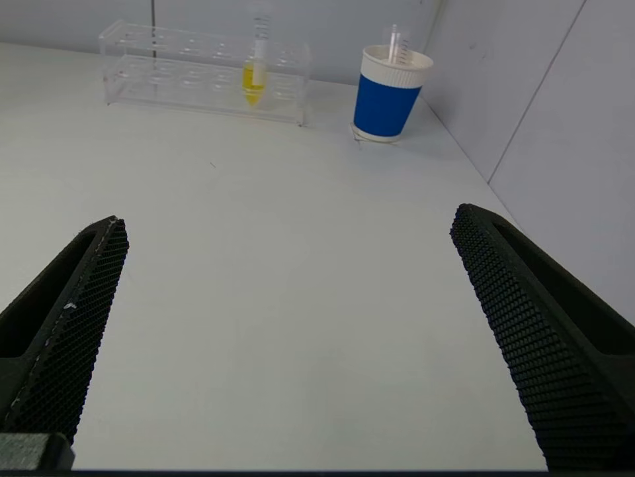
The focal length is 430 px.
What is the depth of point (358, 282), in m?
0.316
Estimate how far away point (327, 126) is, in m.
0.527
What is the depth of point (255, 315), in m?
0.281
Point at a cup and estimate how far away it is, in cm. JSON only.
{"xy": [392, 81], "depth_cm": 45.6}
